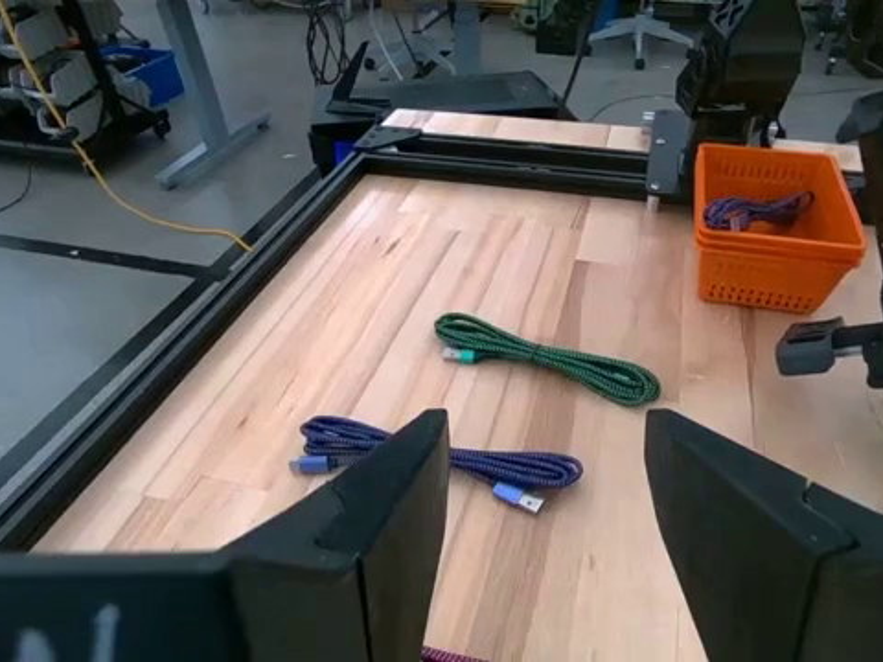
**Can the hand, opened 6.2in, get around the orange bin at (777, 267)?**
Yes.

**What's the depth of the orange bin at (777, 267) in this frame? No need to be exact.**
43cm or so.

